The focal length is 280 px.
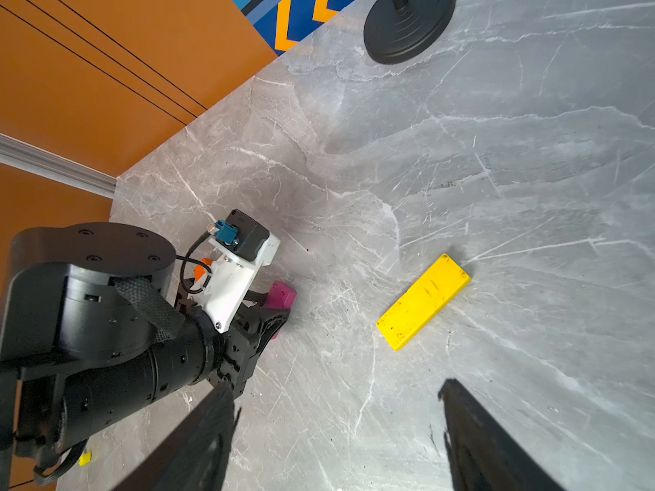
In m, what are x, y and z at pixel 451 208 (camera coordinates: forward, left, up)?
(0.262, -0.121, 0.033)

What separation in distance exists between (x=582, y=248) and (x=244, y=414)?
0.379 meters

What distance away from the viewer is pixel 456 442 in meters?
0.084

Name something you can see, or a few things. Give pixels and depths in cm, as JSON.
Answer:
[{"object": "yellow block", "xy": [423, 302], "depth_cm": 24.3}]

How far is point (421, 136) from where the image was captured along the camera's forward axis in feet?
0.973

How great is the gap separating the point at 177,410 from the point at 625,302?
0.517 m

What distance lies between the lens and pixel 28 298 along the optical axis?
0.142m

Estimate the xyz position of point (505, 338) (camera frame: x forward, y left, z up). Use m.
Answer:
(0.216, -0.144, -0.069)

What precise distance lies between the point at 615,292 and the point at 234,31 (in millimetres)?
596

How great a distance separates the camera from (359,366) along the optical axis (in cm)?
27.8

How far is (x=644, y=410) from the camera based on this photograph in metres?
0.168

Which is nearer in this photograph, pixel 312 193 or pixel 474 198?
pixel 474 198

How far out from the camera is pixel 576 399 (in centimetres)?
18.6

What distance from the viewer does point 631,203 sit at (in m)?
0.191

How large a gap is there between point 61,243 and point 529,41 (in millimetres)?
402

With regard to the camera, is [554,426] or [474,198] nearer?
[554,426]

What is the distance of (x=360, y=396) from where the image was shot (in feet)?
0.888
